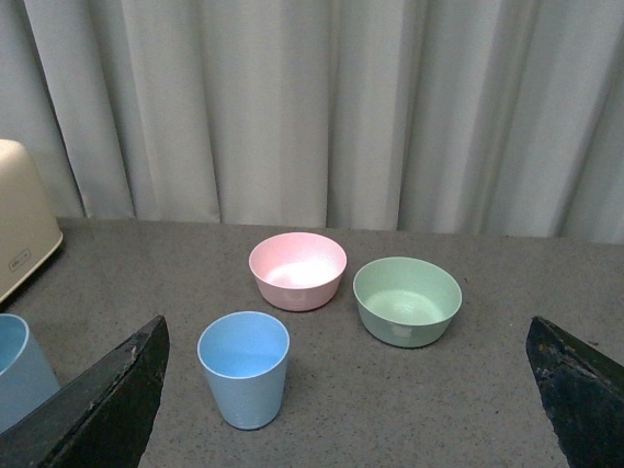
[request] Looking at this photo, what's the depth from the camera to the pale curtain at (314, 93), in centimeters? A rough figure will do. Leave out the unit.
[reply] 58
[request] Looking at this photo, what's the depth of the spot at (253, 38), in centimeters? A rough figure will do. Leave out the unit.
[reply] 55
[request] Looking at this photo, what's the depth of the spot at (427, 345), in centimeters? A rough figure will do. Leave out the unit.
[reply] 47
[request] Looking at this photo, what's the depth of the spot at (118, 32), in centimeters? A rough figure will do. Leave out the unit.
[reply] 56
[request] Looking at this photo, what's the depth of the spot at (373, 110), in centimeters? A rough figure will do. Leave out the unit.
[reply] 60
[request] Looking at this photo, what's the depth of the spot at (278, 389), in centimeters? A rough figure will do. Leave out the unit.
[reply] 37
